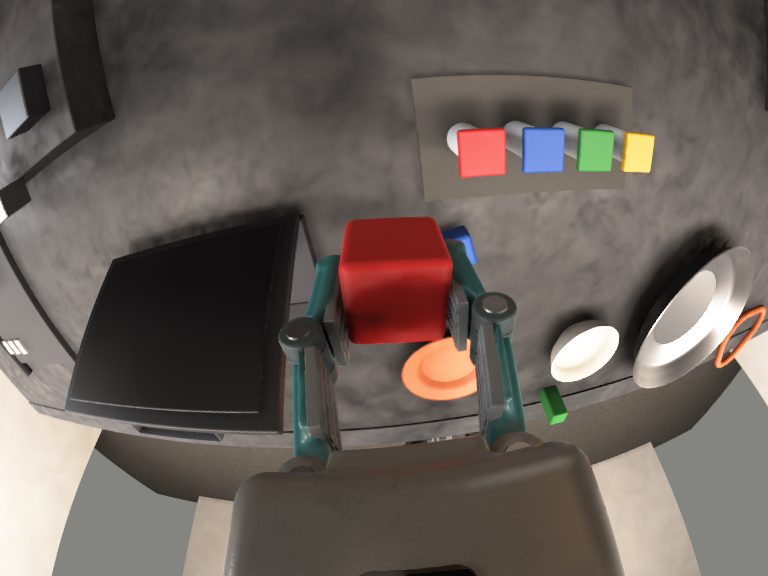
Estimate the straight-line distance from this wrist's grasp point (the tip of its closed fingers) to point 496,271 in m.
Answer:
0.231

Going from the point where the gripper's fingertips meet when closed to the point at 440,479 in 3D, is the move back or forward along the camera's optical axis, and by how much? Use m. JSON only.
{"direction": "back", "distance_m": 0.088}

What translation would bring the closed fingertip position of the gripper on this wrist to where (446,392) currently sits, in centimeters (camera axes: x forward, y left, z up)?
(29.8, -8.3, -14.6)

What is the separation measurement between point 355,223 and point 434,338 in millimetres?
54

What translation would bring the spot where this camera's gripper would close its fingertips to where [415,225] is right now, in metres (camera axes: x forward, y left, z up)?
(-0.014, -0.008, 0.024)

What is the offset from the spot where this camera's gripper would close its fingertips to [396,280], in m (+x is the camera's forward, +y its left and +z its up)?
(-0.031, 0.000, 0.003)

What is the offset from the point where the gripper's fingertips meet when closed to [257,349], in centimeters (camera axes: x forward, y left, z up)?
(6.0, 8.6, -3.9)

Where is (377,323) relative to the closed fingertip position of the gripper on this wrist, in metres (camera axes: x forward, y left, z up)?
(-0.020, 0.007, -0.013)

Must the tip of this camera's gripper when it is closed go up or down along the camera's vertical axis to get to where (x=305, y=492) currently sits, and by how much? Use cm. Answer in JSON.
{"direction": "down", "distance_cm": 3.6}

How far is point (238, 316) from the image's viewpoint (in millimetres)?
213

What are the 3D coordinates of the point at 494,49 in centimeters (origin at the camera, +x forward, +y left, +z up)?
(20.5, -9.0, 19.5)

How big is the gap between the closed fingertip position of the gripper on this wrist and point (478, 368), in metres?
0.052

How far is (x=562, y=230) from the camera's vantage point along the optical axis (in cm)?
30.6

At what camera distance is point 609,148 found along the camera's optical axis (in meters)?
0.193

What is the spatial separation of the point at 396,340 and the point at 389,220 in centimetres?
4.7

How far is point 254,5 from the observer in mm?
176

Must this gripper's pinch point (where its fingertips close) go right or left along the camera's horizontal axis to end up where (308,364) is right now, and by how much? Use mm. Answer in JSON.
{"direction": "left", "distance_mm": 27}

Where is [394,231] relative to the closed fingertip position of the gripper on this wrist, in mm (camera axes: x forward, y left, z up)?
(-17, 1, 21)

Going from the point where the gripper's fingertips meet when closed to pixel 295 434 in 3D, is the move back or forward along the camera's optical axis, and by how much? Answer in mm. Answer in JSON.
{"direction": "back", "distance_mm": 55}

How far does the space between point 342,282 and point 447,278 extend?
0.035 metres
